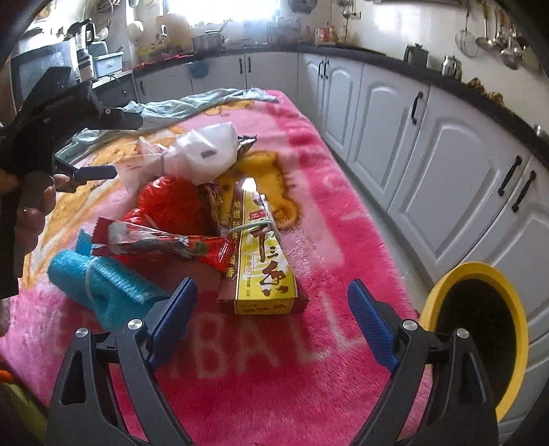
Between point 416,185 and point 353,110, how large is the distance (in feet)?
1.73

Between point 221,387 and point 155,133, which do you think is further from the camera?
point 155,133

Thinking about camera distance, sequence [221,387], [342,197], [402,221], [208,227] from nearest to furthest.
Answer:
[221,387] → [208,227] → [342,197] → [402,221]

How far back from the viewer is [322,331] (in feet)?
0.43

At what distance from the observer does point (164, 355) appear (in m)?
0.07

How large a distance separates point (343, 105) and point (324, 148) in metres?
0.92

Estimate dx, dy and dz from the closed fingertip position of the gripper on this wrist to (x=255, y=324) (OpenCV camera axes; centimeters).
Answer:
(-1.3, 3.4, 0.8)

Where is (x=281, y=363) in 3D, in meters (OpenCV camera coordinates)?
(0.006, 0.091, 0.118)

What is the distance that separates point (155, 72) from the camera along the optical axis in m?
1.07

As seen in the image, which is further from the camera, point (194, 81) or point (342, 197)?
point (194, 81)

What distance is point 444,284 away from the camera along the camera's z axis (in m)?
0.20

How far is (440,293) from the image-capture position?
0.623 ft

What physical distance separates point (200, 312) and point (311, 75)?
157.3 centimetres

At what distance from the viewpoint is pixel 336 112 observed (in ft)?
3.51

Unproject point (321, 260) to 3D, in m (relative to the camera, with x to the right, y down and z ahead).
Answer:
(0.041, 0.029, 0.174)

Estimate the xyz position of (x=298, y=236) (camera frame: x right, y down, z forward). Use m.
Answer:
(0.024, 0.010, 0.192)

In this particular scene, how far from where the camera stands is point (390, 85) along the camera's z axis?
1.952 ft

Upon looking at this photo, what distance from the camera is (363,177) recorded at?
39.22 inches

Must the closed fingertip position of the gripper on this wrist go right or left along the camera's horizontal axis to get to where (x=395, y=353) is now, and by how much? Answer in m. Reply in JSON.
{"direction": "right", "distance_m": 0.046}

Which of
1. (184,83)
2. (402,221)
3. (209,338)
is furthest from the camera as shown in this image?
(184,83)

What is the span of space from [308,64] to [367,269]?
5.115ft

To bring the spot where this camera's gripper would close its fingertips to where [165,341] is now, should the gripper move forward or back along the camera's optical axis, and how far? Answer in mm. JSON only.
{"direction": "back", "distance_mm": 60}

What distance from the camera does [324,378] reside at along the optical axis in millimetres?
109

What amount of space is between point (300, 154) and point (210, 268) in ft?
0.65

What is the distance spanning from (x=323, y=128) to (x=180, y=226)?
4.524 ft

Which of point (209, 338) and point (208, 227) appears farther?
point (208, 227)

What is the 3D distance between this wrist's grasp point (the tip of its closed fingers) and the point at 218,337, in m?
0.06
